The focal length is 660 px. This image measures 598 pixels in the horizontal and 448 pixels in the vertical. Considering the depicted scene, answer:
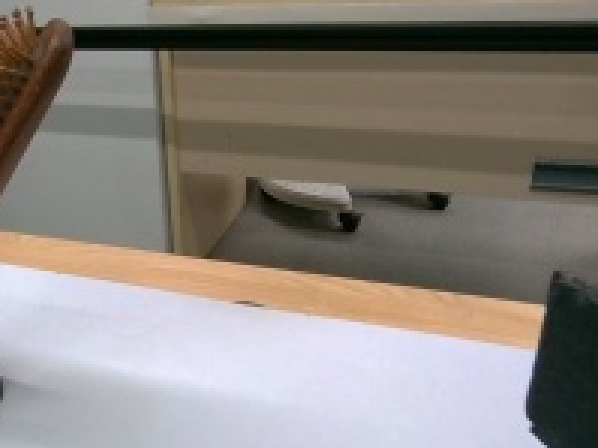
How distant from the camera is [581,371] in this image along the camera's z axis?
92 millimetres

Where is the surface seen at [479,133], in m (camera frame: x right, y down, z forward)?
(0.354, -0.181, 1.436)

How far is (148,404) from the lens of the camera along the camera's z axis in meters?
0.360

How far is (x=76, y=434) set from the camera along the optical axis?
0.331 m

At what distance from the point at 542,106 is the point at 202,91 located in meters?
0.697

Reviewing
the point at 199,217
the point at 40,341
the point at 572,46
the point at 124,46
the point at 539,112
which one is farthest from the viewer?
the point at 199,217

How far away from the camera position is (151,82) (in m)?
1.501

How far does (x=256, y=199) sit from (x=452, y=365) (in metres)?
1.908

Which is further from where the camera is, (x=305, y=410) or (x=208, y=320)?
(x=208, y=320)

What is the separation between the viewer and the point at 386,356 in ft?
1.358

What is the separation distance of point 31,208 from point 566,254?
1.474 meters

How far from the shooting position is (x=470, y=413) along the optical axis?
0.367 metres

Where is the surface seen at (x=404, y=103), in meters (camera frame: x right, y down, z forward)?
(0.208, -0.248, 1.440)

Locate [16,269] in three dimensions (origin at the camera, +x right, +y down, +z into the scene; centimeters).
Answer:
(-23.1, 3.7, 50.4)

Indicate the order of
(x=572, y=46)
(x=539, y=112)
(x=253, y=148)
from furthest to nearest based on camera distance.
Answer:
(x=253, y=148)
(x=539, y=112)
(x=572, y=46)

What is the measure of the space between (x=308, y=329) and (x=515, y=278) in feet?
4.925

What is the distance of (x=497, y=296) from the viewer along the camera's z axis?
68.70 inches

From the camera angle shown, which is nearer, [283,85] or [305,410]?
[305,410]

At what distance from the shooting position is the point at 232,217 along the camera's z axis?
2.107 meters

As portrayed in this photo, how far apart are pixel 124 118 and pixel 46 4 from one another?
31.7 centimetres

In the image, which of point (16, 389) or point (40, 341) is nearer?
point (16, 389)

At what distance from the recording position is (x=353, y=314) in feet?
1.631
